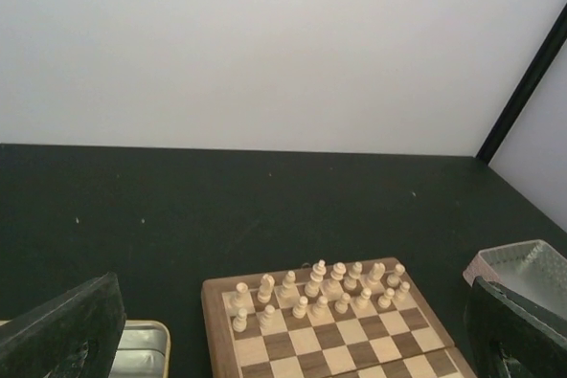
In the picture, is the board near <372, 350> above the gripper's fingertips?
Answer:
no
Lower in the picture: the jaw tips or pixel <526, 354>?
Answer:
pixel <526, 354>
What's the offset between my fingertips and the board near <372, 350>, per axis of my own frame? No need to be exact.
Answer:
9 centimetres right / 30 centimetres down / 23 centimetres forward
